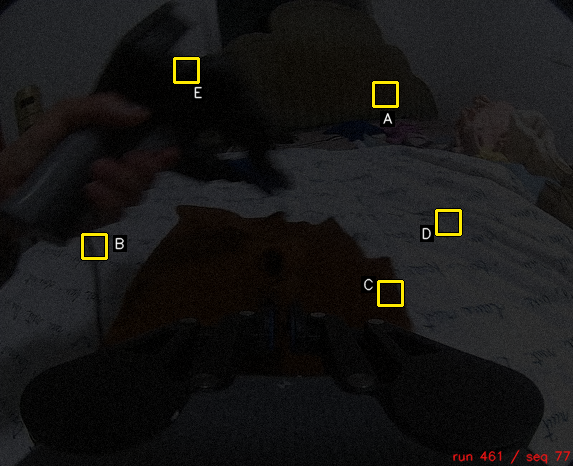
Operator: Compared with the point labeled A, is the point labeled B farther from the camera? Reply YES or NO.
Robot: NO.
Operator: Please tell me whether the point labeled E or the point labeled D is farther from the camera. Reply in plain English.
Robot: The farther one is the point labeled D.
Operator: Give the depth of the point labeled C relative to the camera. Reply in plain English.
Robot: About 22 cm from the camera.
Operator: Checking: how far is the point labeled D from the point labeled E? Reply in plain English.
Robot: The distance is about 37 cm.
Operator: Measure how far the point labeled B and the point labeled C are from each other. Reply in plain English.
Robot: Close to 47 cm.
